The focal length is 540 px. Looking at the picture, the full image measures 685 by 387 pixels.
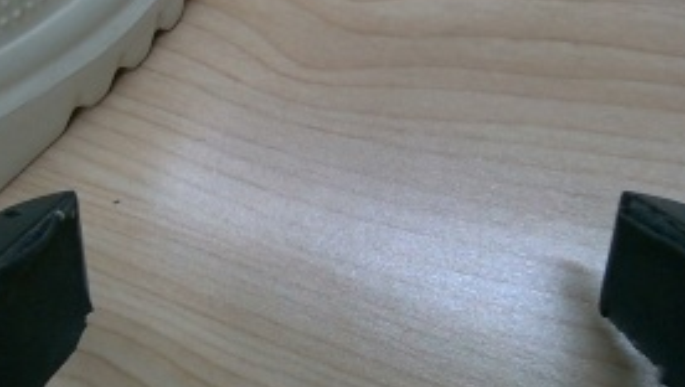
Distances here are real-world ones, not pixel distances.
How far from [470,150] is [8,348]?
3.88 inches

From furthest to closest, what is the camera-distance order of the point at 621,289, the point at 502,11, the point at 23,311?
the point at 502,11 > the point at 621,289 > the point at 23,311

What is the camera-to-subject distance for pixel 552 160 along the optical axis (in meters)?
0.12

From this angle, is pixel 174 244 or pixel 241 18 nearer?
pixel 174 244

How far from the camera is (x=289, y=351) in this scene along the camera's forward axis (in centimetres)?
11.2

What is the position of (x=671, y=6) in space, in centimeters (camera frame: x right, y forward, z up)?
(7.9, 13.6, 4.6)

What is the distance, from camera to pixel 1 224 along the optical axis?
7.1 centimetres

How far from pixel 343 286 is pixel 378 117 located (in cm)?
4.2

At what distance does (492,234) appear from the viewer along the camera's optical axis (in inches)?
4.63

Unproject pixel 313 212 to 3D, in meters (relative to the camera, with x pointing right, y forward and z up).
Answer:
(-0.007, 0.124, -0.004)

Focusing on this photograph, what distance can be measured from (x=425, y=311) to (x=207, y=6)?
0.11m

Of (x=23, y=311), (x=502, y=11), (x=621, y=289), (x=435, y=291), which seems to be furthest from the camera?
(x=502, y=11)

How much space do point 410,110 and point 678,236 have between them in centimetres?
6.8

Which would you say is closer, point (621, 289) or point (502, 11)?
point (621, 289)

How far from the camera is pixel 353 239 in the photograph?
0.394ft

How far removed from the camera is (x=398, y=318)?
0.11 meters

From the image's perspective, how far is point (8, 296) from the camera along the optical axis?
62 millimetres

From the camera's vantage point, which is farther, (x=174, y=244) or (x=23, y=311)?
(x=174, y=244)

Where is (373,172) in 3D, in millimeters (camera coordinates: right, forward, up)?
(7, 126, 5)

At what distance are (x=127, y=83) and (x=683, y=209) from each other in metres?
0.13

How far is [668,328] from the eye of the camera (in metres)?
0.08

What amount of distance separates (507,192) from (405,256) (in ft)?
0.09

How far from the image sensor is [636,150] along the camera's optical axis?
0.12 meters
